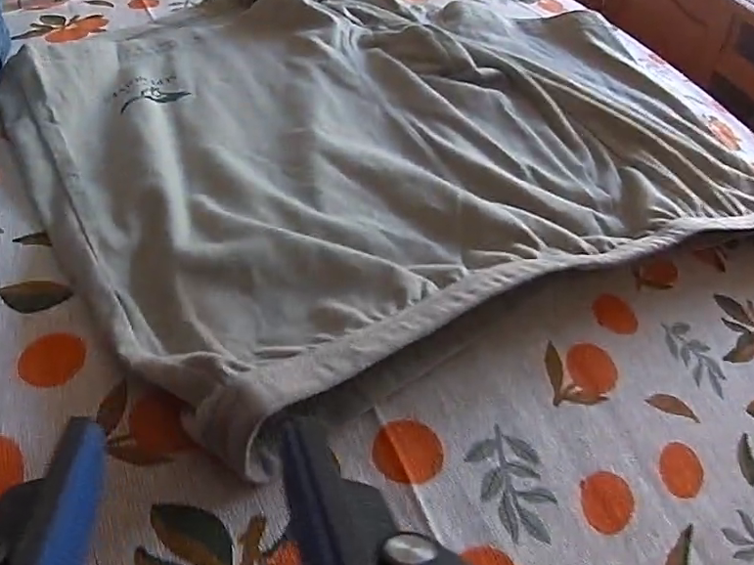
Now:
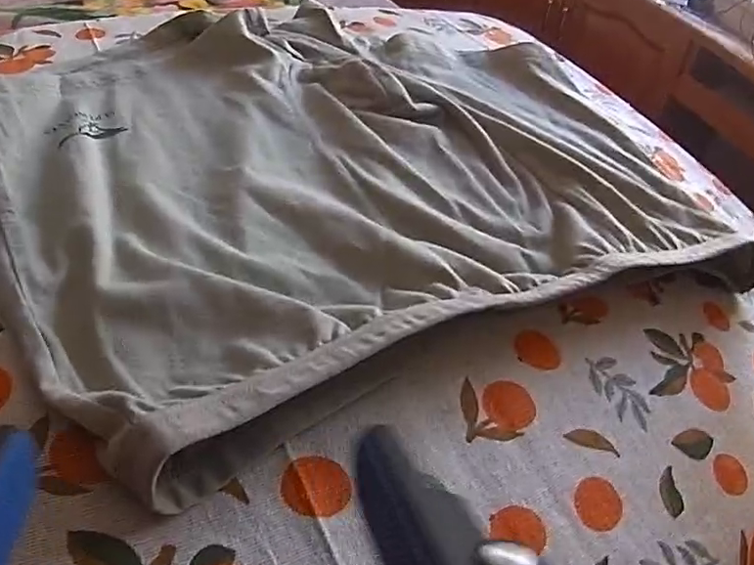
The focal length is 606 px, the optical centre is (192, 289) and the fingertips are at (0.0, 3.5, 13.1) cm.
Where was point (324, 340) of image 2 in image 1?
[414, 299]
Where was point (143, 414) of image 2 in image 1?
[236, 375]
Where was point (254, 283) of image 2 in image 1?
[338, 243]
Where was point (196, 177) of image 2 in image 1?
[266, 141]
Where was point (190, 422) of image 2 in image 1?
[286, 382]
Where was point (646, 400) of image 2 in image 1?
[721, 366]
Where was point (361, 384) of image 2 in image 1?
[449, 346]
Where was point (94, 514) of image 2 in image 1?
[178, 485]
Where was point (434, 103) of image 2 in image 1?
[497, 68]
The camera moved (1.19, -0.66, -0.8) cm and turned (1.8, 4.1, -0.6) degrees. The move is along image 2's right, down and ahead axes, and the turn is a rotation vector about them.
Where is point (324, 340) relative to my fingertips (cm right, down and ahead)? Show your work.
Same point in image 1: (414, 299)
Lens distortion: too large to triangulate
Depth by eye ~ 19.3 cm
Right of the camera = (x - centre x) * depth / focal length = (324 - 192) * 19.3 / 606 = 4.2 cm
Down from the camera = (y - centre y) * depth / focal length = (340 - 289) * 19.3 / 606 = 1.6 cm
Offset = (right, down, depth) - fingertips = (4.2, 1.6, 19.3) - (0.0, 3.5, 13.1) = (4.2, -1.9, 6.2) cm
Between the fingers? no
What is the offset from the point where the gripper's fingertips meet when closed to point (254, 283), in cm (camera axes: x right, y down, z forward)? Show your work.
Same point in image 1: (338, 243)
Lens distortion: small
With the camera's turn undone = (338, 243) rotated by (-1.8, -4.1, 0.6) degrees = (293, 264)
Shift in x = 293 - 254 = 39 px
Pixels from centre = 293 - 192 = 101 px
Depth = (focal length * move right - pixels from centre * move ahead) / shift = (606 * 1.19 - 101 * (-0.8)) / 39 = (721.14 - (-80.8)) / 39 = 801.94 / 39 = 20.6 cm
Right of the camera = (x - centre x) * depth / focal length = (254 - 192) * 20.6 / 606 = 2.1 cm
Down from the camera = (y - centre y) * depth / focal length = (283 - 289) * 20.6 / 606 = -0.2 cm
Offset = (right, down, depth) - fingertips = (2.1, -0.2, 20.6) - (0.0, 3.5, 13.1) = (2.1, -3.7, 7.5) cm
Between the fingers? no
